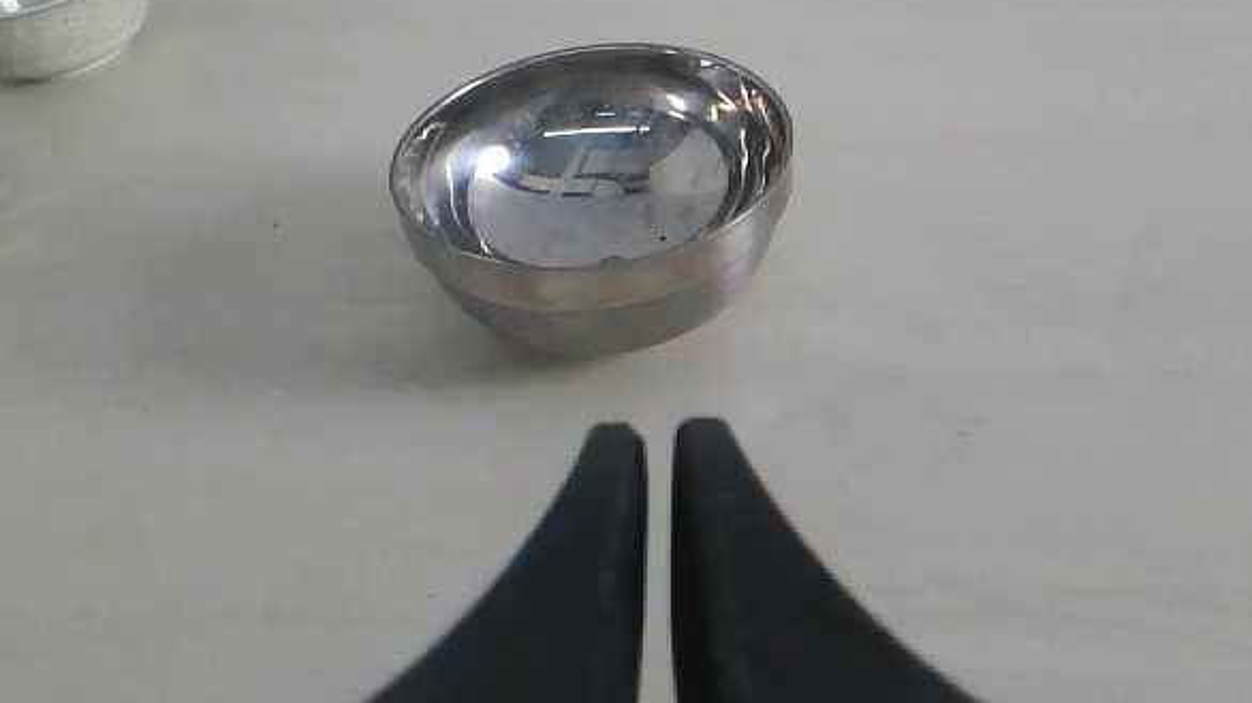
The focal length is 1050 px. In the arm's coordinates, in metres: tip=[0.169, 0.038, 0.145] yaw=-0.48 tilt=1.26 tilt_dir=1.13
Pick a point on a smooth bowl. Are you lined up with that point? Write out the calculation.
Smooth bowl: pixel (592, 193)
Where the gripper would land if lowered straight down: below the image
Error right in the image ≈ -0.037 m
Error up in the image ≈ 0.242 m
Image right, in the arm's axes = (cos(yaw), sin(yaw)) = (cos(-0.48), sin(-0.48)) = (0.887, -0.462)
Image up, in the arm's axes = (-sin(yaw), cos(yaw)) = (0.462, 0.887)
Move = error right × image right + error up × image up = -0.037 × (0.887, -0.462) + 0.242 × (0.462, 0.887) = (0.079, 0.232) m
New position = tip + move = (0.169, 0.038) + (0.079, 0.232) = (0.248, 0.270) m
Length of the move = √(0.079² + 0.232²) = 0.245 m
Lined up (within 0.02 m)? 0.245 ≥ 0.02, so no
